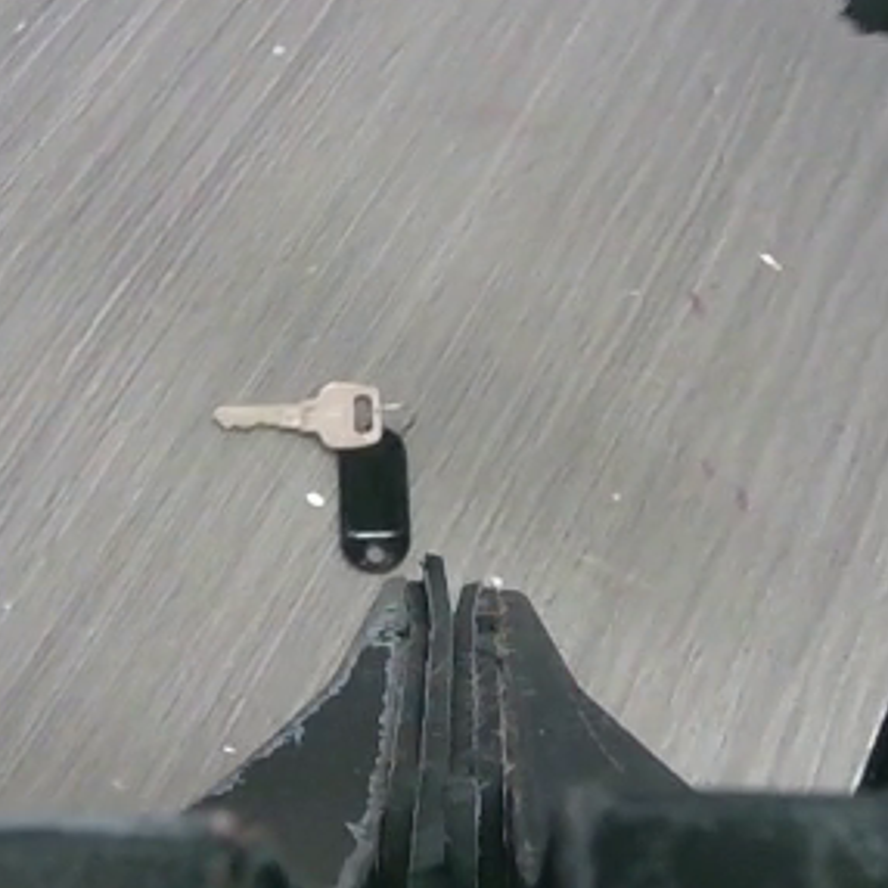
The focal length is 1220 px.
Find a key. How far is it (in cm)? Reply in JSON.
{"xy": [343, 411], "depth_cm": 39.1}
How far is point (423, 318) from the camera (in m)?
0.411
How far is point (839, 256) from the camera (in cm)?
44.4
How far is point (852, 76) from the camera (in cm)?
47.7
